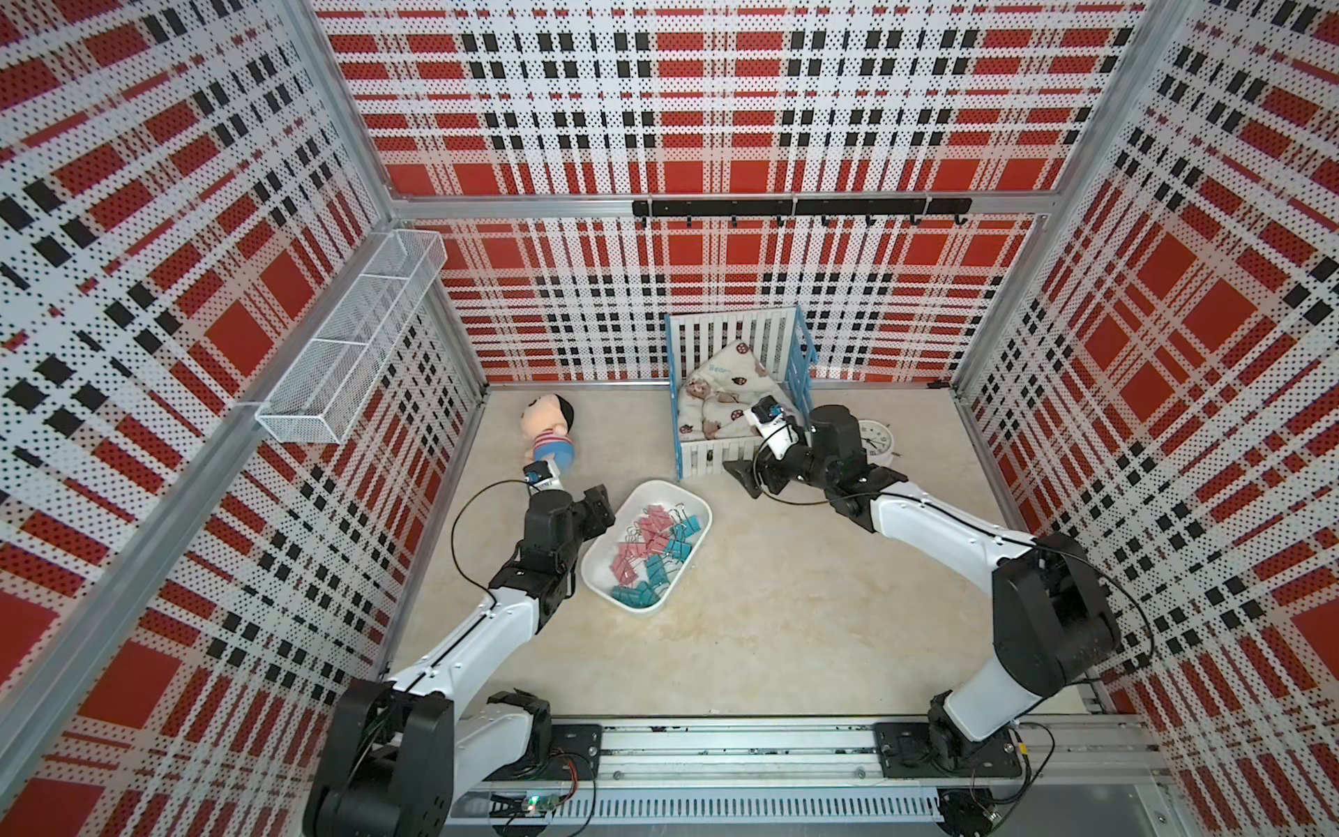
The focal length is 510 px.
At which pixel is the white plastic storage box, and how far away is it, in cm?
(639, 563), 93.5 cm
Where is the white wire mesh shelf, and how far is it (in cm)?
(316, 401), 69.4 cm
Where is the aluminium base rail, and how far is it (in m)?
(608, 773), 0.734 m
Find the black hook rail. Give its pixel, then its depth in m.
(912, 208), 0.904 m
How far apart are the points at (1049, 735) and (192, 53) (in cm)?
131.4
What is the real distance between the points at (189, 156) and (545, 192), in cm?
47.0
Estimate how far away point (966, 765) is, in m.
0.684
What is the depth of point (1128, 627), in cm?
80.3
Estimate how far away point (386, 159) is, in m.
0.862
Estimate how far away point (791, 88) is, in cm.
78.7
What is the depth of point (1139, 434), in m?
0.778
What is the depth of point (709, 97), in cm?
79.8
